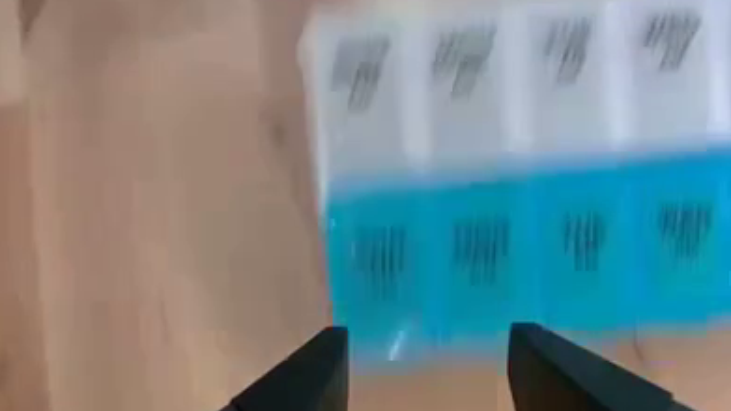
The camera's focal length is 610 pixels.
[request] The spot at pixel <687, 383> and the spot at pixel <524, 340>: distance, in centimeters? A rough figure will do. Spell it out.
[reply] Eleven centimetres.
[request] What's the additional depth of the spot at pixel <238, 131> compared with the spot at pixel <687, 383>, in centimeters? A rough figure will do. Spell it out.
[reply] Four centimetres.
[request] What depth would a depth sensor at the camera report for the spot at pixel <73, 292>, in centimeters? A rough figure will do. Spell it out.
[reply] Nineteen centimetres.
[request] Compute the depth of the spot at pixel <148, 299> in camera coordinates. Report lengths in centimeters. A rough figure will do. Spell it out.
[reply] Nineteen centimetres.
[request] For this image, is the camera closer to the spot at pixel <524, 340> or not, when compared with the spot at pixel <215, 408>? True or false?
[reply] True.
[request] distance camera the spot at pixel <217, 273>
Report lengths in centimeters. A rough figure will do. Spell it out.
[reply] Nineteen centimetres.
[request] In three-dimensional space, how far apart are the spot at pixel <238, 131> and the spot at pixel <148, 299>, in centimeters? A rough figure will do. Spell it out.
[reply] Six centimetres.
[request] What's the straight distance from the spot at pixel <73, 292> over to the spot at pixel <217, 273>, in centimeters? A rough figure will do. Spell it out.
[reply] Five centimetres.
